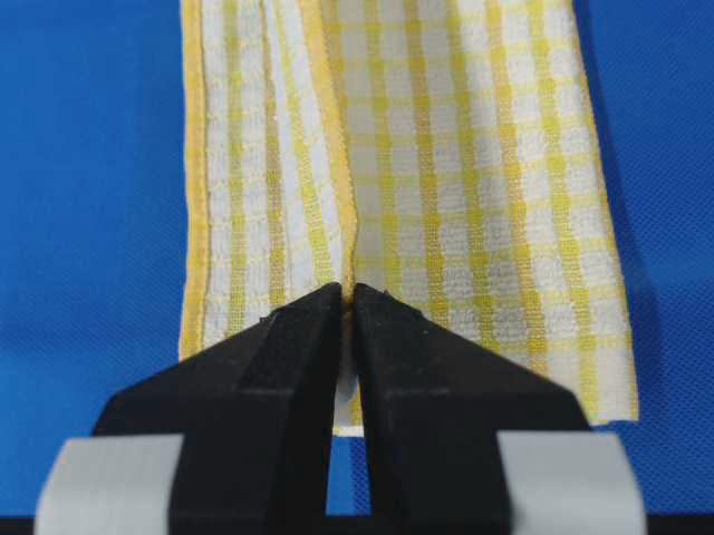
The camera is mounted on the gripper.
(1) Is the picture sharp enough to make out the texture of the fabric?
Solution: Yes, the weave of the fabric is clearly visible.
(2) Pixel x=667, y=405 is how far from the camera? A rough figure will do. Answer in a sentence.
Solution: Measured from the camera, pixel x=667, y=405 is 190 mm away.
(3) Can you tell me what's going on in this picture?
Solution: A dark gripper with light grey parts is pinching a fold of a yellow-and-white striped towel that lies on a blue surface.
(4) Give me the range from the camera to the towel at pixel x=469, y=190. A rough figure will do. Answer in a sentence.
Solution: The picture puts the towel at pixel x=469, y=190 at a depth of 208 mm.
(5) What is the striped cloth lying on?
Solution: The striped cloth is lying on a blue surface.
